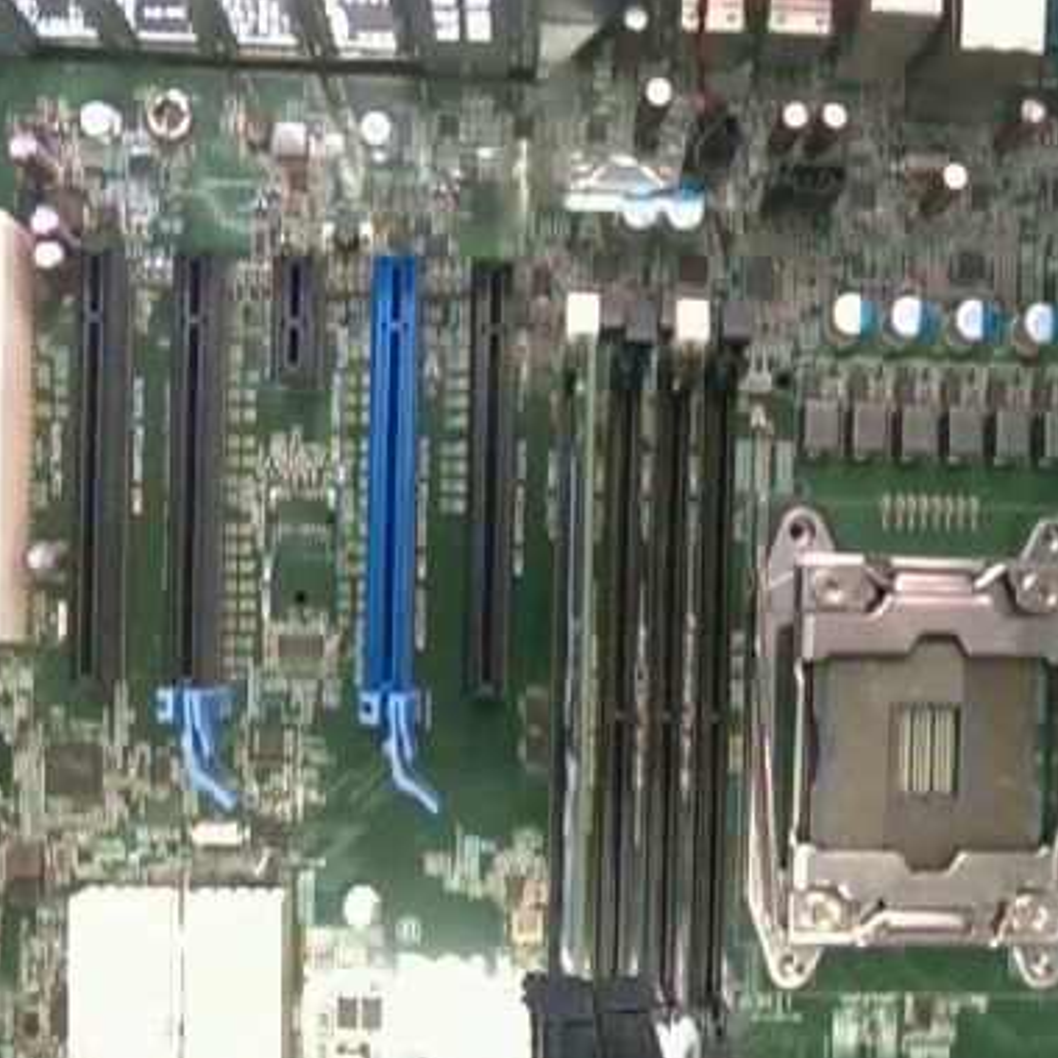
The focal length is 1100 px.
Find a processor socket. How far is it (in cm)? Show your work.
Pixel: (928, 794)
Edges: (934, 561), (934, 945)
Span in pixels = 945 - 561 = 384 px
Physical span ≈ 8.3 cm
Distance from the camera = focal length · physical span / span in pixels = 1100 · 8.3 / 384 = 23.8 cm
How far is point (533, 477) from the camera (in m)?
0.237
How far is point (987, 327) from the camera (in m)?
0.232
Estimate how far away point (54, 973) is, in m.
0.235
